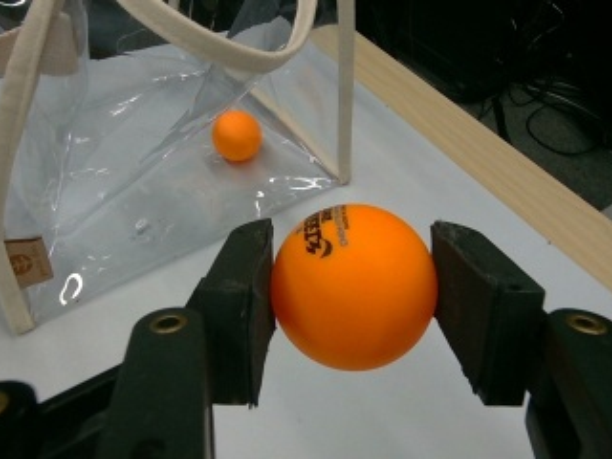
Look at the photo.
Give me the range from the camera to the spot at pixel 109,201. Give it in centimetres.
About 31.6 centimeters.
Give me the range from the camera to the orange ball at 354,285. Give it in centimetres.
About 8.1 centimeters.
Give me the range from the camera to the spot at pixel 98,268. Give it in centimetres.
About 27.9 centimeters.
Give me the range from the camera to the spot at pixel 547,188. Give it in centimetres.
About 39.2 centimeters.
Give me the range from the camera to the spot at pixel 450,21. Give it in centimetres.
About 144.1 centimeters.
Give me the range from the camera to the spot at pixel 590,274. Give it in centimetres.
About 30.4 centimeters.
